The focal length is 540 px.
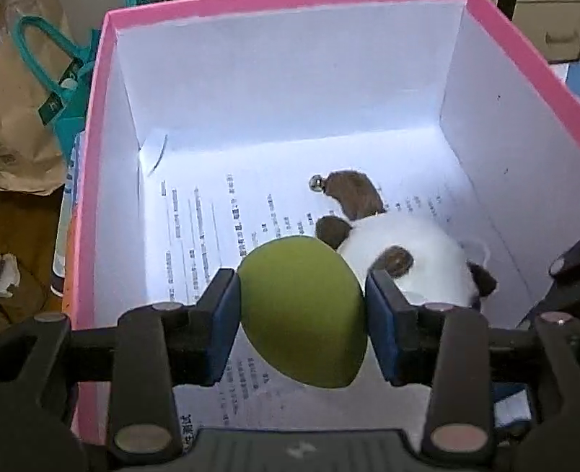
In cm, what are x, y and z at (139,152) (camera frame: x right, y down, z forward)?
(-9.0, -4.8, 31.1)

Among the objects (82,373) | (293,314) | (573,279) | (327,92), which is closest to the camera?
(82,373)

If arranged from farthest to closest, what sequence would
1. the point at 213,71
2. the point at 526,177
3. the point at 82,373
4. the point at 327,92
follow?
1. the point at 327,92
2. the point at 213,71
3. the point at 526,177
4. the point at 82,373

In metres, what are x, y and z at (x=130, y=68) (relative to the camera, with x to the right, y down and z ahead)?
(-0.086, -0.087, 0.269)

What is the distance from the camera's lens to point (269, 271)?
5.99 inches

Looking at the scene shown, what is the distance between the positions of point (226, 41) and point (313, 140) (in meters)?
0.093

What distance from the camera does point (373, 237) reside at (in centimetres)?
21.3

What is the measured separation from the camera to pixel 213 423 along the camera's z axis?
229 millimetres

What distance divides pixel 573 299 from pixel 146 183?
23.9 cm

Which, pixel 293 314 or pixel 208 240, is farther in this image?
pixel 208 240

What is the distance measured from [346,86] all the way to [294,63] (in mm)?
37

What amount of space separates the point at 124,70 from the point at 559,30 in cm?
125.3

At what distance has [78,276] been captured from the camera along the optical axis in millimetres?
152

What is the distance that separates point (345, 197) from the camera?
0.302m

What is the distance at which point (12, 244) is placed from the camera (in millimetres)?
1060

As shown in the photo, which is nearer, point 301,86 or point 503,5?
point 301,86

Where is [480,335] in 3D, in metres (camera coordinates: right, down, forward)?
(0.035, 0.019, 0.094)

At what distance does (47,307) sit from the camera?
99.7 centimetres

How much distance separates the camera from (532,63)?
0.229 meters

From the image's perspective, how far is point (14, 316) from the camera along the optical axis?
3.187ft

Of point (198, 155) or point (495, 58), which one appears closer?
point (495, 58)

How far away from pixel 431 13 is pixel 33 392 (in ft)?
0.904

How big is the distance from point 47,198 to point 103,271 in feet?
3.509
